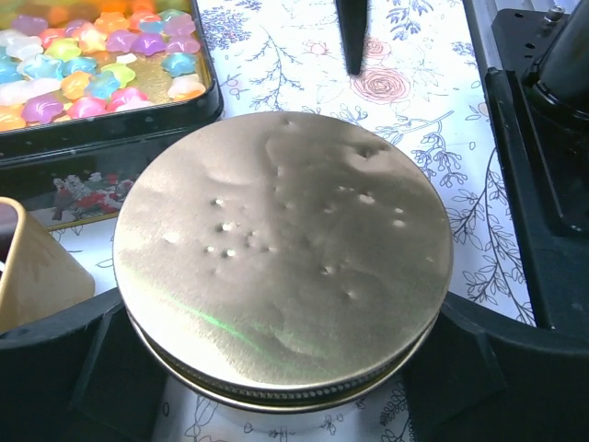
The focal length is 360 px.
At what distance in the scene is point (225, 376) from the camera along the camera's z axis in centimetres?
6.7

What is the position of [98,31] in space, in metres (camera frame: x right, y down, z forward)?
(-0.124, -0.127, 0.236)

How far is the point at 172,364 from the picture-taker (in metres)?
0.075

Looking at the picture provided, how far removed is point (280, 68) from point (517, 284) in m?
0.183

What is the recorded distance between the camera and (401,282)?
0.079 meters

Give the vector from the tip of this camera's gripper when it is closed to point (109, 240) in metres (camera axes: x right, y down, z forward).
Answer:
(-0.079, -0.011, 0.013)

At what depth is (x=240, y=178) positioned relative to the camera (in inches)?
3.74

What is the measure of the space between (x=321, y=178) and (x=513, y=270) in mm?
113

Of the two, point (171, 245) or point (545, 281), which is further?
point (545, 281)

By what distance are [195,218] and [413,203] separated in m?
0.054

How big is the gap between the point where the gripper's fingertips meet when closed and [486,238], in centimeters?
9.5

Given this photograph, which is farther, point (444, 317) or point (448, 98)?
point (448, 98)

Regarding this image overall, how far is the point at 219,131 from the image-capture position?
0.347 ft

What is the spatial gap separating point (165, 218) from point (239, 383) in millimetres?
42

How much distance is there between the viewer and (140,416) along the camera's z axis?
10.4 centimetres

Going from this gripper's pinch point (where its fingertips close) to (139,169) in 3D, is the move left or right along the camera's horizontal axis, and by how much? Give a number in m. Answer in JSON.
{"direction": "left", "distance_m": 0.060}

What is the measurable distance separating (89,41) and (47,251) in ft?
0.576

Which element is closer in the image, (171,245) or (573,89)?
(171,245)

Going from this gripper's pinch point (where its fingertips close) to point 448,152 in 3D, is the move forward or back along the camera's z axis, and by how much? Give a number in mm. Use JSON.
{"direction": "forward", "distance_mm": 46}

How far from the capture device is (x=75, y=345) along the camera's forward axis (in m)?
0.073

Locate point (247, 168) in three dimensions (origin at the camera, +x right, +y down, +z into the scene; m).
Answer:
(-0.011, -0.015, 0.097)

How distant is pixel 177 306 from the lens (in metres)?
0.074

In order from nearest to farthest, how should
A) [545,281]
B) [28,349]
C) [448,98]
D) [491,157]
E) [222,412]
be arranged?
[28,349]
[222,412]
[545,281]
[491,157]
[448,98]

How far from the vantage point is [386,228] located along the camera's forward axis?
0.087 meters

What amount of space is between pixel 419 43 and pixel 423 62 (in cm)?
2.2

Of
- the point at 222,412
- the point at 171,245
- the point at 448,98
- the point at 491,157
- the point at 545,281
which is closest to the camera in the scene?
the point at 171,245

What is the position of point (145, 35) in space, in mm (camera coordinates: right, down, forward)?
(-93, -125, 236)
